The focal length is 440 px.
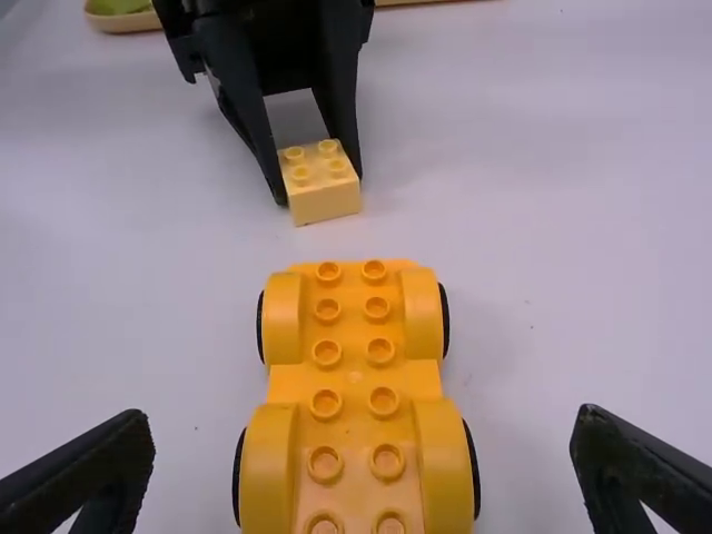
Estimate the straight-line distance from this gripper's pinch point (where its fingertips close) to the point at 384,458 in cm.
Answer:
2.3

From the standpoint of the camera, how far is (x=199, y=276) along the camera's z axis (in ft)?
0.606

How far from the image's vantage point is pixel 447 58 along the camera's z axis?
31.0 centimetres

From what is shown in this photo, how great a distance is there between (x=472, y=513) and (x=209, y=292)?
0.127 metres

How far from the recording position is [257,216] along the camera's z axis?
0.208m

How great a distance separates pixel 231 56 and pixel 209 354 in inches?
4.82

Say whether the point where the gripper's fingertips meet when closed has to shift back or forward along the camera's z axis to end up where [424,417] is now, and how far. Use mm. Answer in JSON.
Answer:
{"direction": "forward", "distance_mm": 18}

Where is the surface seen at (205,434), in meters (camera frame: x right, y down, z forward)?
(-0.049, 0.053, 0.141)

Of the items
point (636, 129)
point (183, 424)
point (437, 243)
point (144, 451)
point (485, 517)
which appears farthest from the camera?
point (636, 129)

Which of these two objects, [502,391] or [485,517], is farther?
[502,391]

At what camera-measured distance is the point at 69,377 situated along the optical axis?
0.511ft

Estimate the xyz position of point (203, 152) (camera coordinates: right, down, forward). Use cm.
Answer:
(-8.6, -6.7, 24.3)

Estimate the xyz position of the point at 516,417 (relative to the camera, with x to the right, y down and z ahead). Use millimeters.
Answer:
(52, 47, 141)

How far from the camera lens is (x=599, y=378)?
0.148 metres

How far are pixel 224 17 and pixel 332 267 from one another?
0.376ft

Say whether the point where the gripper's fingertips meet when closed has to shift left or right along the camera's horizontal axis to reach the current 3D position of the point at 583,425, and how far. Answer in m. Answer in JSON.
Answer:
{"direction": "right", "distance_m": 0.046}

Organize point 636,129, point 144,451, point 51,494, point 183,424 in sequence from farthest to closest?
point 636,129
point 183,424
point 144,451
point 51,494

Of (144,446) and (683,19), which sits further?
(683,19)

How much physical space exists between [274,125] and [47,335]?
6.37 inches

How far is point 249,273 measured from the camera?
18.5 cm

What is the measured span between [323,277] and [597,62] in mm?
274

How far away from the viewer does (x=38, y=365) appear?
15.9cm

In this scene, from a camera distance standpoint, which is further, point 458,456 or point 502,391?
point 502,391

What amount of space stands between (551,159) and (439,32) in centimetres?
17.2

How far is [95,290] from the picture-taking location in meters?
0.182

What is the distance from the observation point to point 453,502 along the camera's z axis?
10.0cm

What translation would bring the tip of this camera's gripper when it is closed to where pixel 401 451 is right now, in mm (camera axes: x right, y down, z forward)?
(10, 11, 16)
